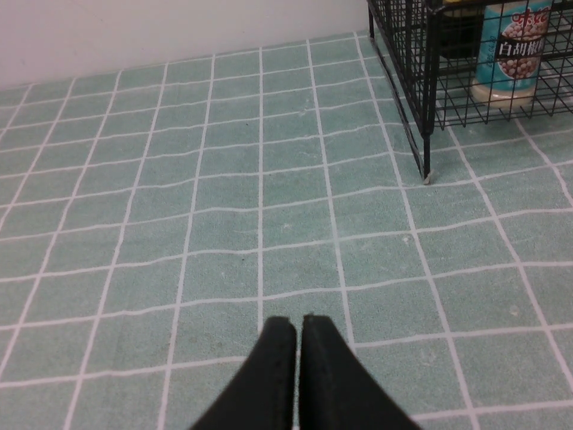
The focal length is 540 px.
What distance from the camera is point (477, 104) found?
422mm

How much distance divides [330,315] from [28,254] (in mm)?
207

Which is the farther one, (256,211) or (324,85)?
(324,85)

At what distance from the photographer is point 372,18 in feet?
1.80

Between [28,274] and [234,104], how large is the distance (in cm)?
22.3

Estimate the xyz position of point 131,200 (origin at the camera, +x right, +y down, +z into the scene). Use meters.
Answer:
(-0.111, -0.010, 0.387)

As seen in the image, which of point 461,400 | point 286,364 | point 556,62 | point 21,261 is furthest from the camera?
point 556,62

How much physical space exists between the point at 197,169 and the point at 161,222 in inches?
2.39

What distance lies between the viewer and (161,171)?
410 millimetres

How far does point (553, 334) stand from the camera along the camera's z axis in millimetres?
263

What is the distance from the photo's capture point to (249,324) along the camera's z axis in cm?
28.8

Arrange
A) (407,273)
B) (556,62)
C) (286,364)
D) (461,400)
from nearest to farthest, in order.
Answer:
1. (286,364)
2. (461,400)
3. (407,273)
4. (556,62)

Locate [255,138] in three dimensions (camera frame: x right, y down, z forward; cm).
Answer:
(-2.4, -6.1, 43.0)

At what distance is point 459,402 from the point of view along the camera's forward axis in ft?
0.80

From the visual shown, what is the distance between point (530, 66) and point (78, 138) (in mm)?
358

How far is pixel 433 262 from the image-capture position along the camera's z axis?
30.7cm

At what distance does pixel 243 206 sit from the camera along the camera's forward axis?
14.33 inches

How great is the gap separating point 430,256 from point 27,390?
0.745ft

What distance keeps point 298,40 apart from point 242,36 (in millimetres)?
57

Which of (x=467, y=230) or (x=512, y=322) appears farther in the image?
(x=467, y=230)

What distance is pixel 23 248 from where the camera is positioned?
0.36 meters

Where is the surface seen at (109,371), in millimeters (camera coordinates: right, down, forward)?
(-91, 81, 277)

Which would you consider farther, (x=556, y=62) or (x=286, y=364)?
(x=556, y=62)
